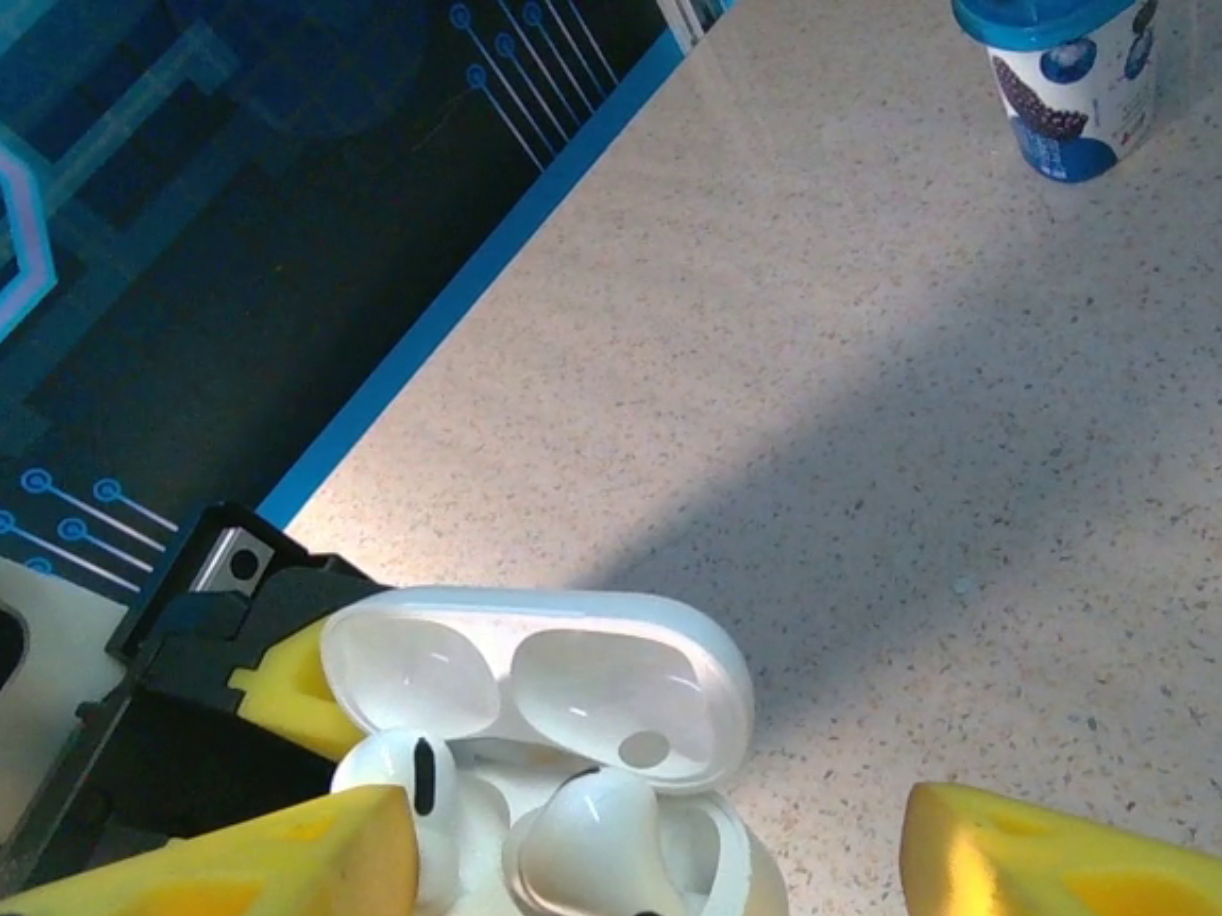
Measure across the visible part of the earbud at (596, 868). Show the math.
Physical span ≈ 1.7 cm
Endpoints: (515, 891), (660, 851)
Span in the image = √((660 − 515)² + (891 − 851)²) = 150 px
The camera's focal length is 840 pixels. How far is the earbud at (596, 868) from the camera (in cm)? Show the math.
Distance from the camera = focal length × physical span ÷ span in the image = 840 × 1.7 ÷ 150 = 9.5 cm
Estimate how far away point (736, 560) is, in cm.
40.5
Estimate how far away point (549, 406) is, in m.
0.54
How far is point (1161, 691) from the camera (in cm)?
28.7
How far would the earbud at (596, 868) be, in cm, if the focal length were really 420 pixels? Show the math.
Distance from the camera = focal length × physical span ÷ span in the image = 420 × 1.7 ÷ 150 = 4.8 cm
